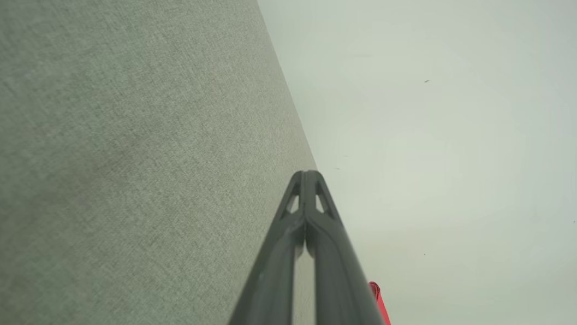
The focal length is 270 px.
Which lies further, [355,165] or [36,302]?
[355,165]

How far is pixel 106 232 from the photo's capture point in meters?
0.12

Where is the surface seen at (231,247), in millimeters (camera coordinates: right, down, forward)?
(-43, 64, 205)

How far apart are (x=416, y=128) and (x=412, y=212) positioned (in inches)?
10.18

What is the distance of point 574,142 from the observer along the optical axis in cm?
49.9

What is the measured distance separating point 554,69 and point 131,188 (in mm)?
662

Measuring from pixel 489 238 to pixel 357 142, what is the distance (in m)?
0.48

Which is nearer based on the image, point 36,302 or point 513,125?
point 36,302

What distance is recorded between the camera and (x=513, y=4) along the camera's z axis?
1.316 ft

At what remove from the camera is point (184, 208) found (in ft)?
0.54

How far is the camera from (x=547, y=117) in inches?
19.12

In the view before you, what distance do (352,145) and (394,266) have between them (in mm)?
481

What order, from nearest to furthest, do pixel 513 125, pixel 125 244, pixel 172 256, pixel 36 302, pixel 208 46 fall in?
pixel 36 302, pixel 125 244, pixel 172 256, pixel 208 46, pixel 513 125

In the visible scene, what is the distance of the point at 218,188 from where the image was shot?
0.20 meters

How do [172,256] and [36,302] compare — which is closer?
[36,302]

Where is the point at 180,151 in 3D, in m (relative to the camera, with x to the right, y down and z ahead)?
(-0.066, -0.007, 0.167)

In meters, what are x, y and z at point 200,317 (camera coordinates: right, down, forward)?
(-0.054, 0.095, 0.167)

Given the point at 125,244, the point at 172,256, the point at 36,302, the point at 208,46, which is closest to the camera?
the point at 36,302

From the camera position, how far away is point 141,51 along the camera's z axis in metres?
0.14

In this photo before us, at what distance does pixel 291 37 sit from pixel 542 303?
104.4 cm

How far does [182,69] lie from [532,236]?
91.8 centimetres

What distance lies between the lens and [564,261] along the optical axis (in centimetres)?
66.1

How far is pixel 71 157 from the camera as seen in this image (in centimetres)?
10.9
